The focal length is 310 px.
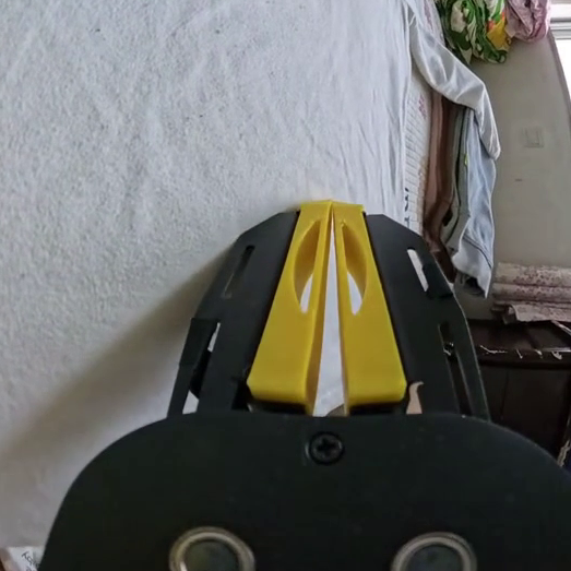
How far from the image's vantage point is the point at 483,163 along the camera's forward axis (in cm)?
103.1

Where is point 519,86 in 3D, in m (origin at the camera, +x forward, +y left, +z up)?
(1.301, -1.489, 1.206)

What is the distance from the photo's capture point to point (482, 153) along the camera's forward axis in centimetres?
100.2

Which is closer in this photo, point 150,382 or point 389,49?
point 150,382

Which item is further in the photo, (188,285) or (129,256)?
(188,285)

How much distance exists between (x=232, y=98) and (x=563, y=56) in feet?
9.304

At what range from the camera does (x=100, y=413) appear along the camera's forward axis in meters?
0.144

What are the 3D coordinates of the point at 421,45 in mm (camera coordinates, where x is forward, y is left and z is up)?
(527, -315, 558)

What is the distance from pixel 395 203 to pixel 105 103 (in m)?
0.449

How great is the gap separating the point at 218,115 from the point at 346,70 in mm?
216

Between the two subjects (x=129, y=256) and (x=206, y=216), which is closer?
(x=129, y=256)

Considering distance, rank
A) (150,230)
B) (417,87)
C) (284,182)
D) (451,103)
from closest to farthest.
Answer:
(150,230) < (284,182) < (417,87) < (451,103)

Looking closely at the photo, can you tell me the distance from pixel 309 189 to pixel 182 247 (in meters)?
0.142

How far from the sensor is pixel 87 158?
12.0cm

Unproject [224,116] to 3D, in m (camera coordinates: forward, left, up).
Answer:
(0.179, 0.043, 0.107)

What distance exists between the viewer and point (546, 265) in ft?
5.143

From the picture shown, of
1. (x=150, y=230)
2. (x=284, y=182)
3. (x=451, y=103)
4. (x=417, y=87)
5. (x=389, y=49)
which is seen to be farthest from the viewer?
(x=451, y=103)

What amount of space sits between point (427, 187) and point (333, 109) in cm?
63.9

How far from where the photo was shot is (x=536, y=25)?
0.975m

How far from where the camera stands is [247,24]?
17.2cm

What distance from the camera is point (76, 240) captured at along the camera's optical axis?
12.5 centimetres

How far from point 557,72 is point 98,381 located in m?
2.453

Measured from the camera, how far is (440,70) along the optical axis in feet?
2.130
